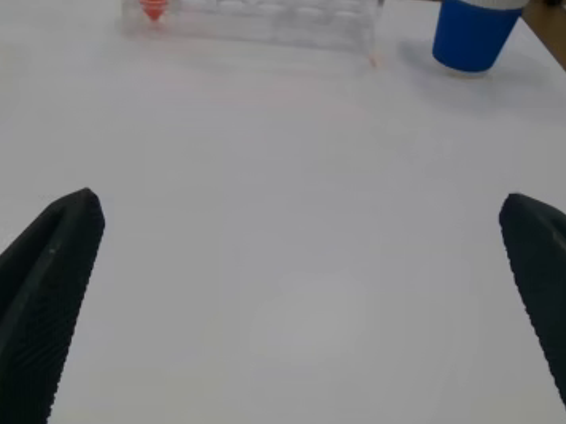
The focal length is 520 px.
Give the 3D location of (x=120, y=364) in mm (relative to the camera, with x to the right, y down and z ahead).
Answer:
(-79, 74, 243)

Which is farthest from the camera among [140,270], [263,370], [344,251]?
[344,251]

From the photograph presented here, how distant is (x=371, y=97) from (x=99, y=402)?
1.091ft

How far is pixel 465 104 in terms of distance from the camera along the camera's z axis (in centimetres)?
46.2

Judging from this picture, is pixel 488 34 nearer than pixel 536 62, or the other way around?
pixel 488 34

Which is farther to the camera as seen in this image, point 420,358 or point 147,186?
point 147,186

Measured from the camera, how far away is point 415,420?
0.790 ft

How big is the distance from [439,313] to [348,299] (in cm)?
5.1

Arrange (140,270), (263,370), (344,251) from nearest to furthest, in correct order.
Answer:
(263,370)
(140,270)
(344,251)

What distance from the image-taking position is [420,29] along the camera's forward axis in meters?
0.573

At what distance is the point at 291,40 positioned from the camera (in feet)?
1.673

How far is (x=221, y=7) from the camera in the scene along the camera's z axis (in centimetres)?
49.2

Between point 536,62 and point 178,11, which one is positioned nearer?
point 178,11

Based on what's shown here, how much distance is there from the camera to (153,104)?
413mm

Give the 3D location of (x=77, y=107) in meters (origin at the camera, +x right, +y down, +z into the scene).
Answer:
(-0.161, -0.082, 0.398)

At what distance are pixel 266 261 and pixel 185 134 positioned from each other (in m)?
0.137

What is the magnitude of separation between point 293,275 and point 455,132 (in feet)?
0.693

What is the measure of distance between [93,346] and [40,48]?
32.6cm

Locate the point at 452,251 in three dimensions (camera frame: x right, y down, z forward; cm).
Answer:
(10.5, 2.5, 32.4)

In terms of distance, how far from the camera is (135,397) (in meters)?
0.232

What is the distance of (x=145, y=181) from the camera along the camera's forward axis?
34.2 cm

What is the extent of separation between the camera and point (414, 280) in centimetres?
30.4

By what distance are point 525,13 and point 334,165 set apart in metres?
2.835
